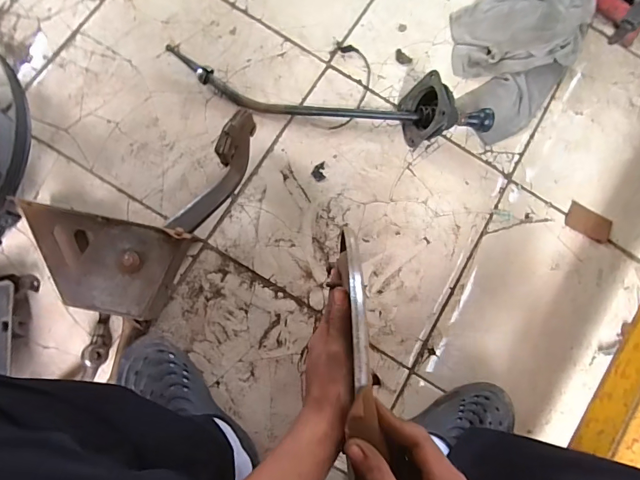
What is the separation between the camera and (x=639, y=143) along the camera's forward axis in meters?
0.740

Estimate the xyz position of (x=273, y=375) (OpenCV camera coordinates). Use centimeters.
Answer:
(-7.4, 21.7, 61.4)

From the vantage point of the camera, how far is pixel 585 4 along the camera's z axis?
2.398 ft

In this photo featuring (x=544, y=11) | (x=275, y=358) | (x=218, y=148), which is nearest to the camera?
(x=218, y=148)

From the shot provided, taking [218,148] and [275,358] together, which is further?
[275,358]

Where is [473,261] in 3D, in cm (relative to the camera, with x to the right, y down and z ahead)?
(27.1, 3.8, 67.9)

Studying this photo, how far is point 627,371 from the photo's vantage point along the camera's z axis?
1.758ft

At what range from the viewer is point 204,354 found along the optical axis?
1.993ft

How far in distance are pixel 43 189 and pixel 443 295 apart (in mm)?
672

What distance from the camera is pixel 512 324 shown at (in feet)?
2.174

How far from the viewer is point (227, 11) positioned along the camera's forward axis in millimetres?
677

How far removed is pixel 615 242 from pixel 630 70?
0.349 metres

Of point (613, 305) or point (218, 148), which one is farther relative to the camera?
point (613, 305)

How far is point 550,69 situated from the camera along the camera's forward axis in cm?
72.7

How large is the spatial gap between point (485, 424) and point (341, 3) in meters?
0.752

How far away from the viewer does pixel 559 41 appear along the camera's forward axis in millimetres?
700

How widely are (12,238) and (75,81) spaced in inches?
10.68

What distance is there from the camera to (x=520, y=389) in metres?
0.645

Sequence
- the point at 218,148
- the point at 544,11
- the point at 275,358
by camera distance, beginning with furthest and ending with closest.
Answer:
1. the point at 544,11
2. the point at 275,358
3. the point at 218,148

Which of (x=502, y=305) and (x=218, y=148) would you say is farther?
(x=502, y=305)

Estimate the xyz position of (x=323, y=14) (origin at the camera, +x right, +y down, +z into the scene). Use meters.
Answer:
(0.007, -0.410, 0.701)

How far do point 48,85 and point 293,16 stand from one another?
42.9cm

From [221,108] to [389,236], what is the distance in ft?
1.199
